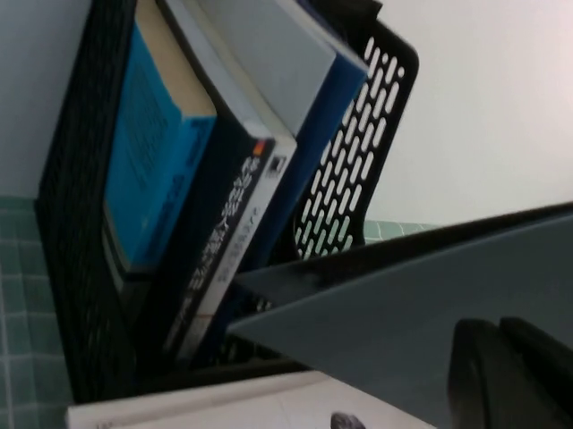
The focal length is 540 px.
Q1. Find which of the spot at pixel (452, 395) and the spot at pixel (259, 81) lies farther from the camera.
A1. spot at pixel (259, 81)

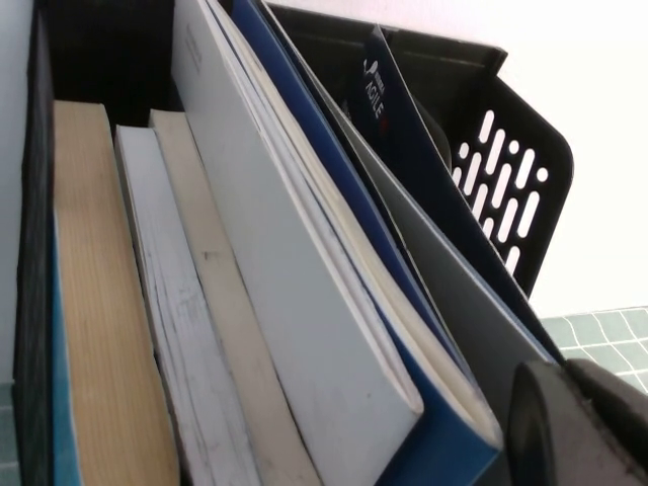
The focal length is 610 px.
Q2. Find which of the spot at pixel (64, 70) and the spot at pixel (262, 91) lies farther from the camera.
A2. spot at pixel (64, 70)

